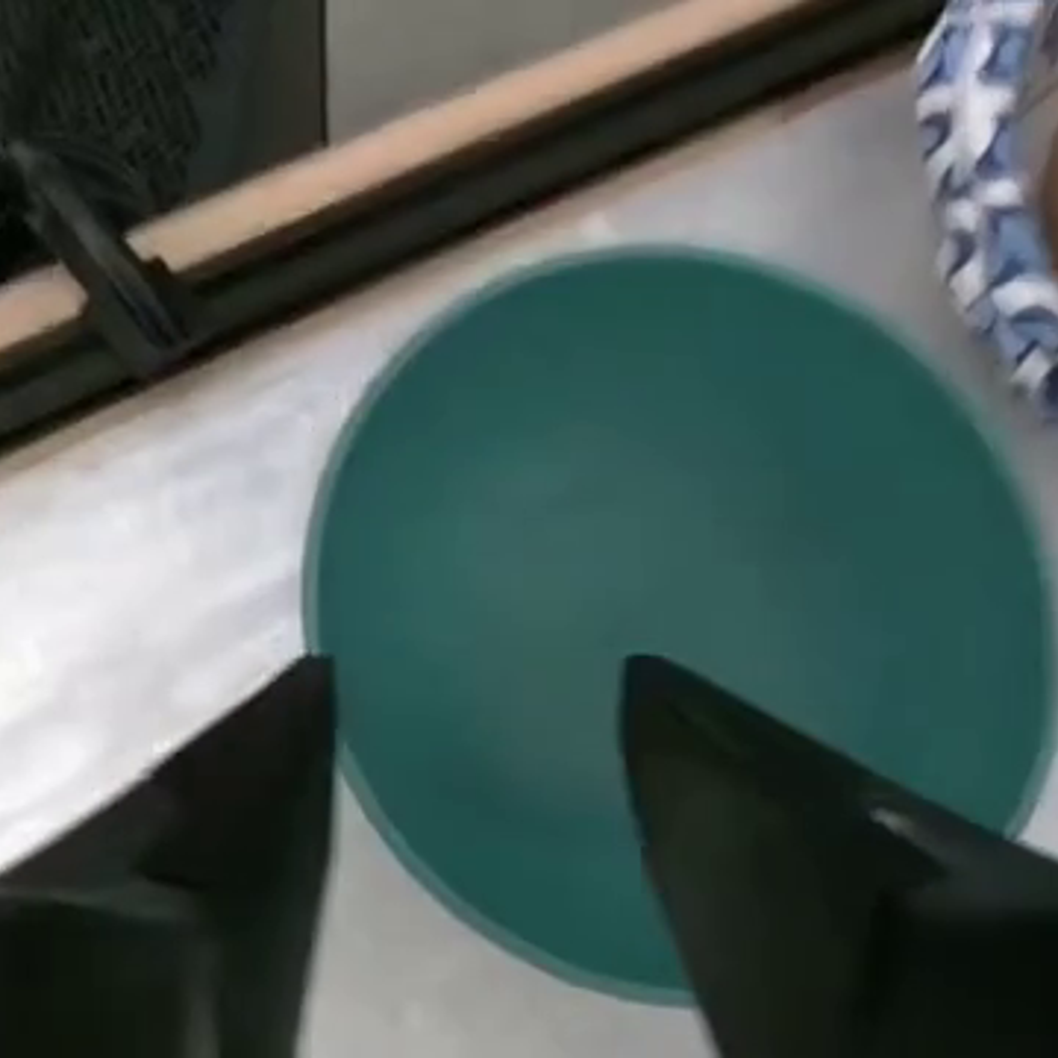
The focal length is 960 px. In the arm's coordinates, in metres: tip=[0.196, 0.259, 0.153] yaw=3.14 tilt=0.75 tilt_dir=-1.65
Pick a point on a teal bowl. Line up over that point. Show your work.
Teal bowl: at (692, 574)
Where the gripper would land: (389, 830)
Offset right in the image ≈ 0.073 m
Offset up in the image ≈ 0.058 m
Image right, in the arm's axes = (cos(yaw), sin(yaw)) = (cos(3.14), sin(3.14)) = (-1.000, 0.002)
Image up, in the arm's axes = (-sin(yaw), cos(yaw)) = (-0.002, -1.000)
Move = offset right · image right + offset up · image up = 0.073 · (-1.000, 0.002) + 0.058 · (-0.002, -1.000) = (-0.073, -0.058) m
New position = tip + move = (0.196, 0.259) + (-0.073, -0.058) = (0.123, 0.201) m
Length of the move = √((-0.073)² + (-0.058)²) = 0.093 m
Lined up to begin with (within 0.02 m)? 0.093 ≥ 0.02, so no
